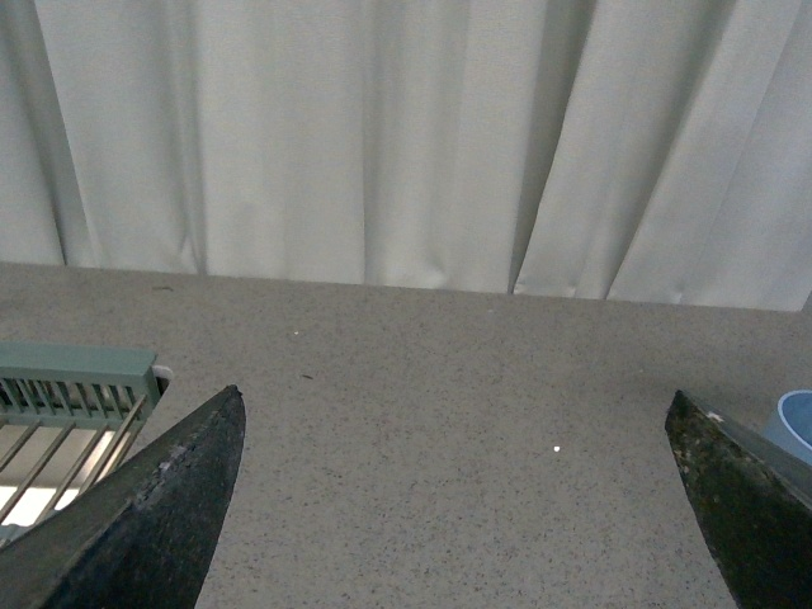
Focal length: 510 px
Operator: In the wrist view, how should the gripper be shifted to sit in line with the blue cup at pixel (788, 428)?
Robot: Right by 25.5 cm and down by 17.6 cm
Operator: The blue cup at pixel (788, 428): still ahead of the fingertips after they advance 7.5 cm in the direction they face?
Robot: Yes
